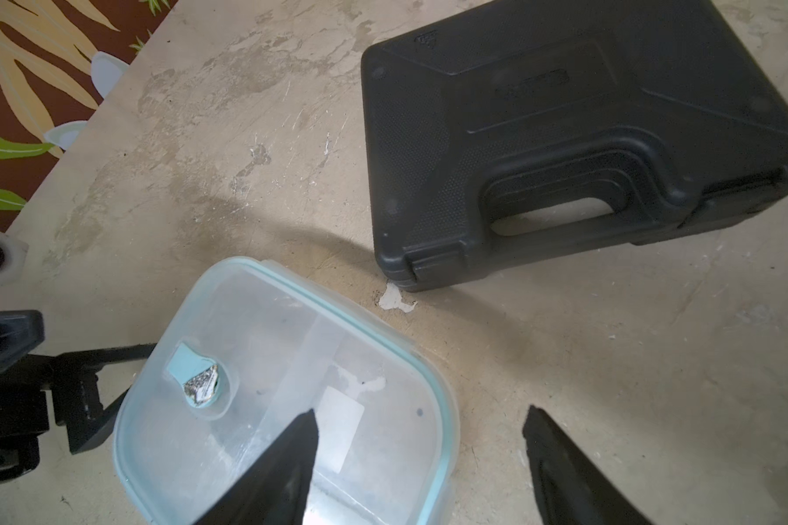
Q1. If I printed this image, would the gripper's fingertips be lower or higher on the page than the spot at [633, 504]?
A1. higher

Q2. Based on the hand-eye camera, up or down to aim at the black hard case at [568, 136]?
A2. up

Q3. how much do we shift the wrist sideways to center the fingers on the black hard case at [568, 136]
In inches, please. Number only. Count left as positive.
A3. -3.4

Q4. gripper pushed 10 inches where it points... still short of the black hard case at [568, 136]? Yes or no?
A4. no

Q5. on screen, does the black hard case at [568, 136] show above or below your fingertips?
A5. above

